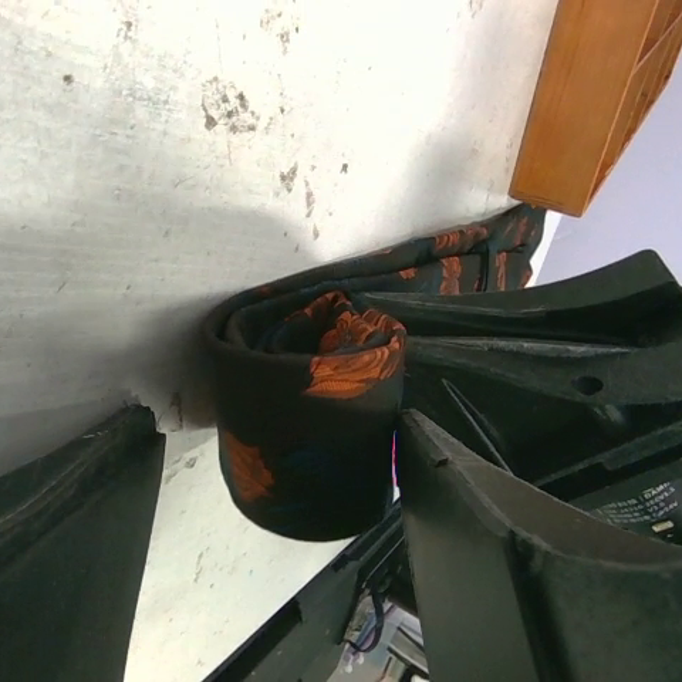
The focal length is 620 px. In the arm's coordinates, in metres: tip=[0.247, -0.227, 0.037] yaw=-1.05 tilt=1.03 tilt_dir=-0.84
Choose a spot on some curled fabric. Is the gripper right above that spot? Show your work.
Curled fabric: at (326, 404)
Spot straight below the gripper: (273, 418)
Error right in the picture ≈ 0.004 m
Error up in the picture ≈ 0.008 m
Picture right, in the arm's axes = (cos(yaw), sin(yaw)) = (cos(-1.05), sin(-1.05)) = (0.498, -0.867)
Picture up, in the arm's axes = (-sin(yaw), cos(yaw)) = (0.867, 0.498)
Move = error right × picture right + error up × picture up = 0.004 × (0.498, -0.867) + 0.008 × (0.867, 0.498) = (0.009, 0.001) m
Goal = tip + move = (0.247, -0.227) + (0.009, 0.001) = (0.256, -0.226) m
Distance to move = √(0.009² + 0.001²) = 0.009 m
Lined up (within 0.02 m)? 0.009 < 0.02, so yes
